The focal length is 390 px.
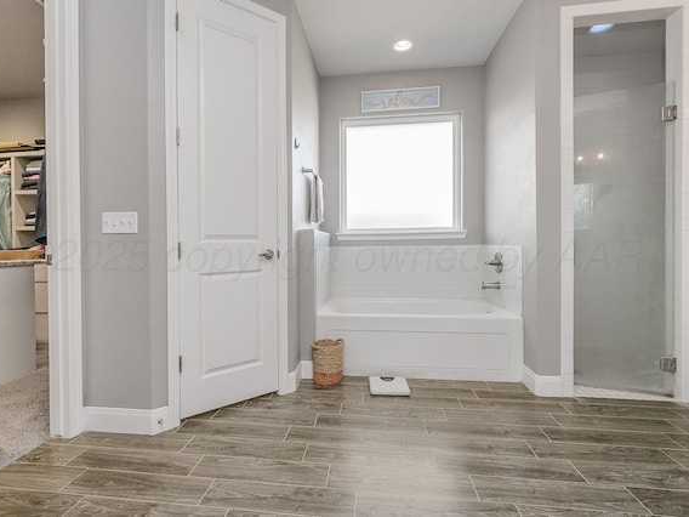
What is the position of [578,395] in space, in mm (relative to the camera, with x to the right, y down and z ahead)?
(1482, 869, 2510)

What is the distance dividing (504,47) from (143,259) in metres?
3.09

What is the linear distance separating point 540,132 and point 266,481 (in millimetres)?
2468

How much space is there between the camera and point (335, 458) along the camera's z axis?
5.54ft

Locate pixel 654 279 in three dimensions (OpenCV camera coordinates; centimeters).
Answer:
(200, 14, 256)

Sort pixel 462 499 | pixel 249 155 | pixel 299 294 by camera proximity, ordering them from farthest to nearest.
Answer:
pixel 299 294
pixel 249 155
pixel 462 499

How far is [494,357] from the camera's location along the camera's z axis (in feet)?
9.07

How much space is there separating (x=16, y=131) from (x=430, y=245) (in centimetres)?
455

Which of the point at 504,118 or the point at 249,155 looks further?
the point at 504,118

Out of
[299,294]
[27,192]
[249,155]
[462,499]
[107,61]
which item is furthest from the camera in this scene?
[27,192]

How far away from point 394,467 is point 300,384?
1166 millimetres

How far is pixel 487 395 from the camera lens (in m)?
2.50

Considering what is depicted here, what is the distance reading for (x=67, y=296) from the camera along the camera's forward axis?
1.82m

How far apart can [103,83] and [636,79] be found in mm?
3261

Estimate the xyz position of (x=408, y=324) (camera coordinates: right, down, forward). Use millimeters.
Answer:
(456, 479, 2807)

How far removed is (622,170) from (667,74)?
0.61m

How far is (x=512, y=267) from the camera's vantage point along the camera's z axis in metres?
2.96

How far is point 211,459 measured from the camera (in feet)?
5.48

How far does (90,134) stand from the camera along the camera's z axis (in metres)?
1.87

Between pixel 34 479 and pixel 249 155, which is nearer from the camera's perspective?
pixel 34 479

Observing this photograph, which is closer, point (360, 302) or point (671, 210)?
point (671, 210)

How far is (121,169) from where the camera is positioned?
187 cm

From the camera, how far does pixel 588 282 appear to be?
263cm
